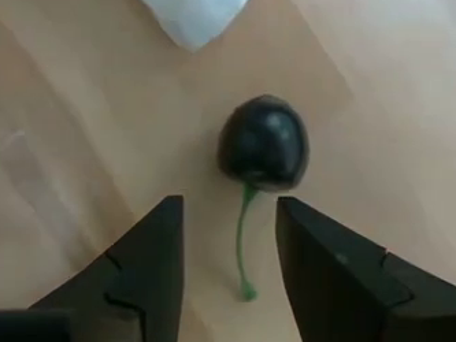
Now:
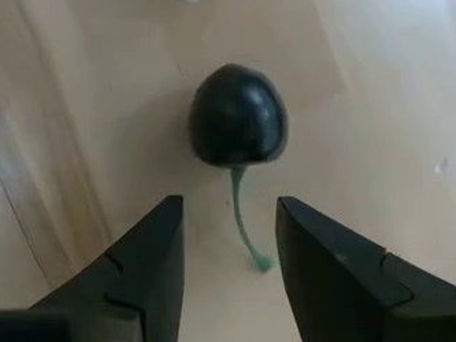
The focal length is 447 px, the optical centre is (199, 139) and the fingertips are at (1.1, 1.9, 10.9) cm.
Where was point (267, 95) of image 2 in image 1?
[288, 118]
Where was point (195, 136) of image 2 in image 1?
[222, 162]
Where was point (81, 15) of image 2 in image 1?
[102, 84]
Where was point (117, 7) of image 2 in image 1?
[131, 70]
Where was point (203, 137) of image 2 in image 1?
[228, 161]
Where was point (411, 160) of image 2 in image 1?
[436, 150]
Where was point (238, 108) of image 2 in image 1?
[258, 136]
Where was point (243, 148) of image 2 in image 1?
[263, 168]
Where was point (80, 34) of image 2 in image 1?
[104, 101]
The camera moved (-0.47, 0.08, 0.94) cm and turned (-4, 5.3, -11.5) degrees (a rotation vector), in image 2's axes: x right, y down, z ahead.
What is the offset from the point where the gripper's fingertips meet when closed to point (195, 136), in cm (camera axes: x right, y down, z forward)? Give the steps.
In image 1: (222, 162)
Lens distortion: small
Corrected for the turn = (222, 162) rotated by (4, -5.3, 11.5) degrees = (179, 131)
Parallax in x = 179 - 195 = -16 px
Pixels from centre = 179 - 199 = -20 px
Depth = (focal length * move right - pixels from centre * move ahead) / parallax = (447 * (-0.47) - (-20) * 0.94) / (-16) = (-210.09 - (-18.8)) / (-16) = -191.29 / (-16) = 12.0 cm
Right of the camera = (x - centre x) * depth / focal length = (195 - 199) * 12.0 / 447 = -0.1 cm
Down from the camera = (y - centre y) * depth / focal length = (136 - 139) * 12.0 / 447 = -0.1 cm
Offset = (right, down, depth) - fingertips = (-0.1, -0.1, 12.0) - (1.1, 1.9, 10.9) = (-1.2, -2.0, 1.1) cm
If I closed now, would that point be between the fingertips? no
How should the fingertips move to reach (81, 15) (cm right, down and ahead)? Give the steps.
In image 1: (102, 84)
Lens distortion: small
Corrected for the turn = (102, 84) rotated by (4, -5.3, 11.5) degrees = (73, 27)
Parallax in y = 27 - 15 = 12 px
Pixels from centre = 27 - 139 = -112 px
Depth = (focal length * move down - pixels from centre * move ahead) / parallax = (447 * 0.08 - (-112) * 0.94) / 12 = (35.76 - (-105.28)) / 12 = 141.04 / 12 = 11.8 cm
Right of the camera = (x - centre x) * depth / focal length = (81 - 199) * 11.8 / 447 = -3.1 cm
Down from the camera = (y - centre y) * depth / focal length = (15 - 139) * 11.8 / 447 = -3.3 cm
Offset = (right, down, depth) - fingertips = (-3.1, -3.3, 11.8) - (1.1, 1.9, 10.9) = (-4.2, -5.2, 0.9) cm
If I closed now, would that point be between the fingertips? no
